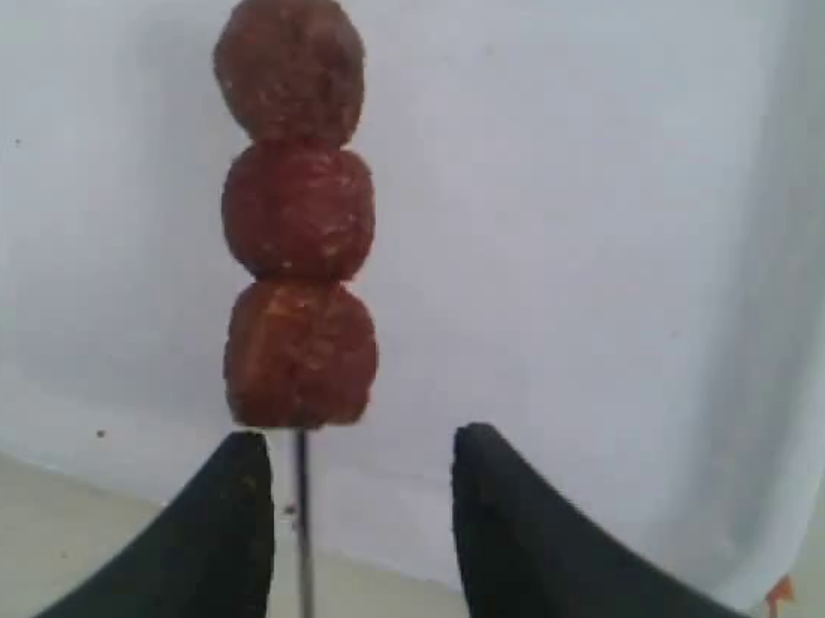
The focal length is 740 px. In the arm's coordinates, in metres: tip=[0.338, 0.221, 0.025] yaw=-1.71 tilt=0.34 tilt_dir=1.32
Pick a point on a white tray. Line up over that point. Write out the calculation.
White tray: at (592, 247)
Going straight down, the gripper lands at: (412, 389)
Offset right in the picture ≈ 0.031 m
Offset up in the picture ≈ 0.034 m
Picture right, in the arm's axes = (cos(yaw), sin(yaw)) = (cos(-1.71), sin(-1.71)) = (-0.139, -0.990)
Picture up, in the arm's axes = (-sin(yaw), cos(yaw)) = (0.990, -0.139)
Move = offset right · picture right + offset up · picture up = 0.031 · (-0.139, -0.990) + 0.034 · (0.990, -0.139) = (0.029, -0.035) m
Target = tip + move = (0.338, 0.221) + (0.029, -0.035) = (0.367, 0.186) m
Distance to move = √(0.029² + (-0.035)²) = 0.045 m
Already lined up (within 0.02 m)? 0.045 ≥ 0.02, so no
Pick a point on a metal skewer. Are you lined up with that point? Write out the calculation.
Metal skewer: at (301, 546)
Going straight down, the gripper lands at: (412, 389)
Offset right in the picture ≈ -0.025 m
Offset up in the picture ≈ -0.045 m
Picture right, in the arm's axes = (cos(yaw), sin(yaw)) = (cos(-1.71), sin(-1.71)) = (-0.139, -0.990)
Picture up, in the arm's axes = (-sin(yaw), cos(yaw)) = (0.990, -0.139)
Move = offset right · picture right + offset up · picture up = -0.025 · (-0.139, -0.990) + (-0.045) · (0.990, -0.139) = (-0.041, 0.031) m
Target = tip + move = (0.338, 0.221) + (-0.041, 0.031) = (0.297, 0.252) m
Distance to move = √((-0.041)² + 0.031²) = 0.051 m
Lined up (within 0.02 m)? 0.051 ≥ 0.02, so no
